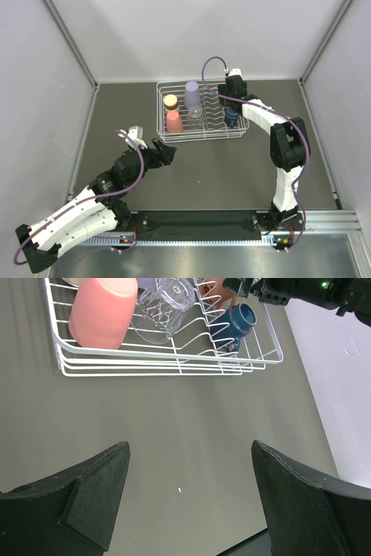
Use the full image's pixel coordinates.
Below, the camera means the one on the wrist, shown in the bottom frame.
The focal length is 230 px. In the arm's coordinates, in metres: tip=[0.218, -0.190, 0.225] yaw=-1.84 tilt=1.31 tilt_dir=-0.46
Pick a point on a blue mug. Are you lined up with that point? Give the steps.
Blue mug: at (240, 319)
Going straight down, the gripper lands at: (105, 477)
Gap right in the image ≈ 0.182 m
Gap up in the image ≈ 0.297 m
Image right, in the arm's axes = (cos(yaw), sin(yaw)) = (cos(-1.84), sin(-1.84)) = (-0.266, -0.964)
Image up, in the arm's axes = (-sin(yaw), cos(yaw)) = (0.964, -0.266)
Move = gap right × image right + gap up × image up = 0.182 × (-0.266, -0.964) + 0.297 × (0.964, -0.266) = (0.238, -0.254) m
Goal = tip + move = (0.218, -0.190) + (0.238, -0.254) = (0.456, -0.444) m
Length of the move = √(0.238² + (-0.254)²) = 0.348 m
Lined up (within 0.02 m)? 0.348 ≥ 0.02, so no
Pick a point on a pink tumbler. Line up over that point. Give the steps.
Pink tumbler: at (102, 310)
Going straight down, the gripper lands at: (105, 477)
Gap right in the image ≈ -0.058 m
Gap up in the image ≈ 0.171 m
Image right, in the arm's axes = (cos(yaw), sin(yaw)) = (cos(-1.84), sin(-1.84)) = (-0.266, -0.964)
Image up, in the arm's axes = (-sin(yaw), cos(yaw)) = (0.964, -0.266)
Move = gap right × image right + gap up × image up = -0.058 × (-0.266, -0.964) + 0.171 × (0.964, -0.266) = (0.180, 0.010) m
Goal = tip + move = (0.218, -0.190) + (0.180, 0.010) = (0.398, -0.180) m
Length of the move = √(0.180² + 0.010²) = 0.180 m
Lined up to begin with (within 0.02 m)? 0.180 ≥ 0.02, so no
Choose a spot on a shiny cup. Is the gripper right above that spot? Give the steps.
Shiny cup: at (166, 302)
Going straight down, the gripper lands at: (105, 477)
Gap right in the image ≈ 0.020 m
Gap up in the image ≈ 0.229 m
Image right, in the arm's axes = (cos(yaw), sin(yaw)) = (cos(-1.84), sin(-1.84)) = (-0.266, -0.964)
Image up, in the arm's axes = (-sin(yaw), cos(yaw)) = (0.964, -0.266)
Move = gap right × image right + gap up × image up = 0.020 × (-0.266, -0.964) + 0.229 × (0.964, -0.266) = (0.215, -0.080) m
Goal = tip + move = (0.218, -0.190) + (0.215, -0.080) = (0.433, -0.270) m
Length of the move = √(0.215² + (-0.080)²) = 0.229 m
Lined up (within 0.02 m)? 0.229 ≥ 0.02, so no
